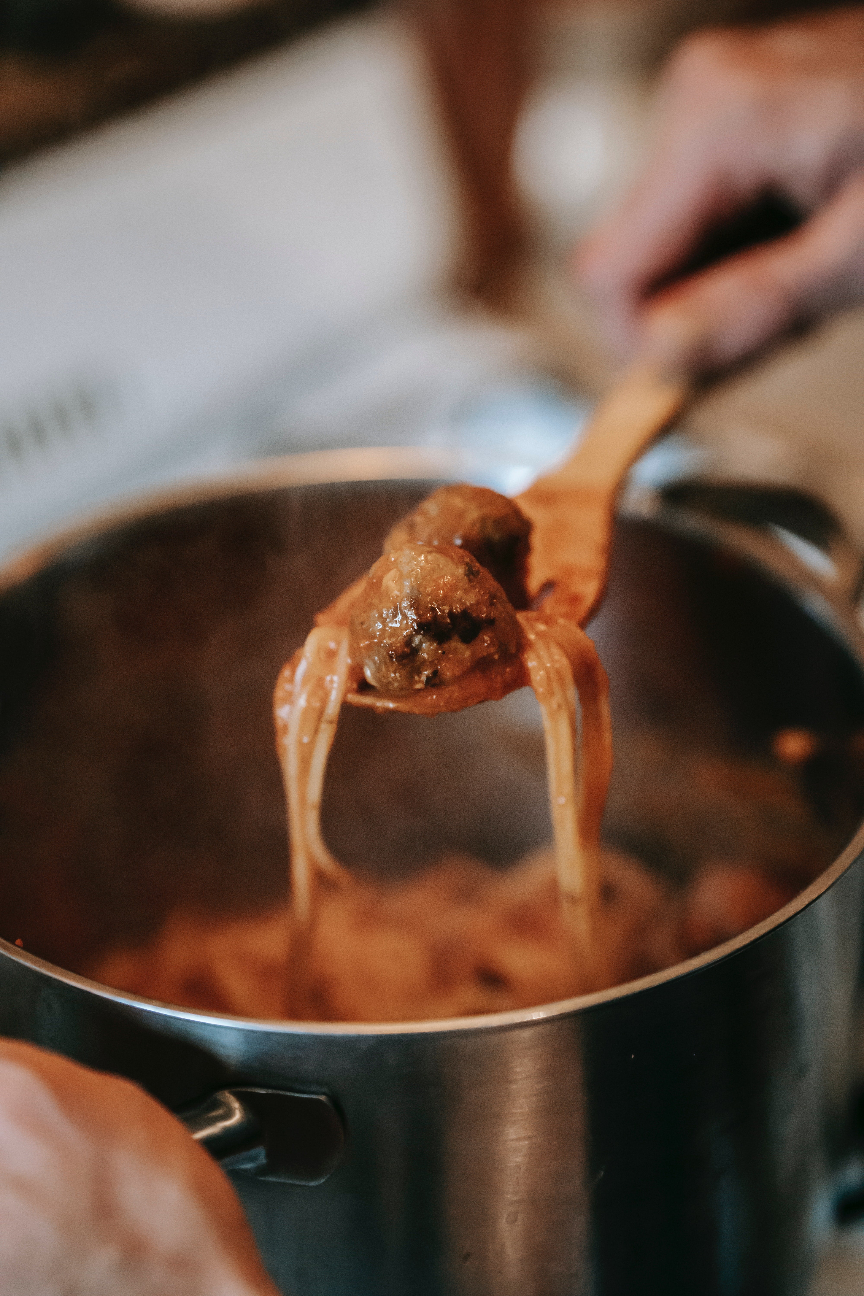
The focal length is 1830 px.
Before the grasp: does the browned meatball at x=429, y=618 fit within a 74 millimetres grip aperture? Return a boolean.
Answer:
true
